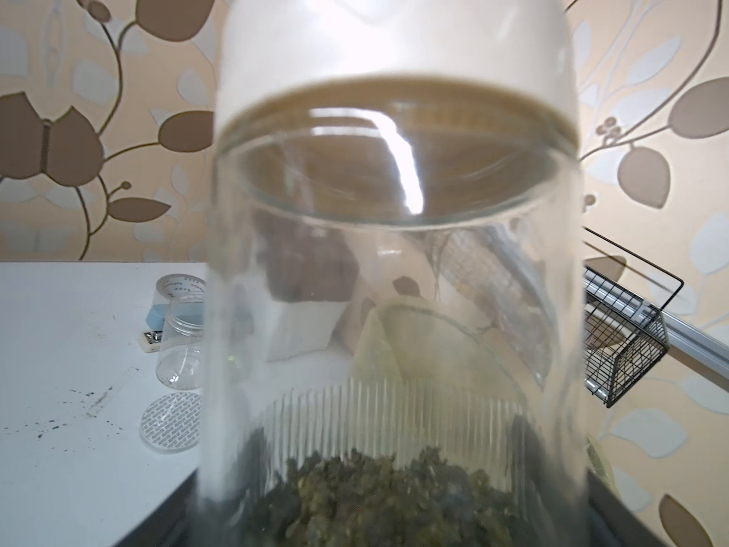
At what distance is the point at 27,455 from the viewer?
1.203 feet

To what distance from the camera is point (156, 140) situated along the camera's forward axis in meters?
0.696

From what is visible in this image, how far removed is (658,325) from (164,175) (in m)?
0.980

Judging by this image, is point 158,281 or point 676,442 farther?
point 158,281

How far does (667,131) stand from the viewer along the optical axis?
1.311ft

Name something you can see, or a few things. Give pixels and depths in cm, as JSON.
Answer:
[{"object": "stapler", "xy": [151, 341], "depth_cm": 54.6}]

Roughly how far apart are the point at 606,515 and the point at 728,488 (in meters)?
0.606

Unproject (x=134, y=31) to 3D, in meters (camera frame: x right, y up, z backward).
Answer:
(-0.426, 0.418, -0.586)

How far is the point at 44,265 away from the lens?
2.002 ft

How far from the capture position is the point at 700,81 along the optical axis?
0.378 m

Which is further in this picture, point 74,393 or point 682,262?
point 74,393

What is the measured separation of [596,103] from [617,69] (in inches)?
1.91

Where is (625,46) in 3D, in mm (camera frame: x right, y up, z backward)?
(390, 316, -427)

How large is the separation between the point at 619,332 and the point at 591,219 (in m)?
0.163

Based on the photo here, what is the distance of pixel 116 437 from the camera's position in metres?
0.413

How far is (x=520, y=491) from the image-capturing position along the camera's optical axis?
0.270 ft

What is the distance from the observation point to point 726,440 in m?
0.390
